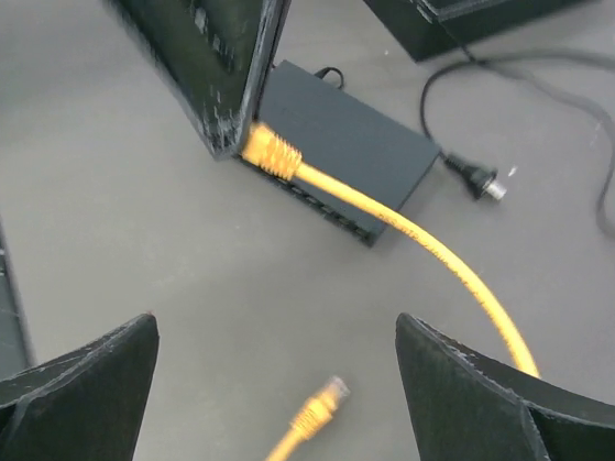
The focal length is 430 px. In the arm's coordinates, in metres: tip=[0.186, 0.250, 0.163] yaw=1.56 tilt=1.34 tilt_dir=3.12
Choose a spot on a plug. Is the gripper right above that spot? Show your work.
Plug: pixel (481, 178)
Where the gripper would land: (269, 400)
Gap right in the image ~ 0.162 m
Gap up in the image ~ 0.164 m
Image right, in the arm's axes = (cos(yaw), sin(yaw)) = (cos(1.56), sin(1.56)) = (0.011, 1.000)
Image up, in the arm's axes = (-sin(yaw), cos(yaw)) = (-1.000, 0.011)
Move = gap right * image right + gap up * image up = 0.162 * (0.011, 1.000) + 0.164 * (-1.000, 0.011) = (-0.162, 0.164) m
Target = tip + move = (0.186, 0.250) + (-0.162, 0.164) = (0.024, 0.414) m
Distance to move = sqrt((-0.162)**2 + 0.164**2) = 0.231 m
Lined up (within 0.02 m)? 0.231 >= 0.02, so no
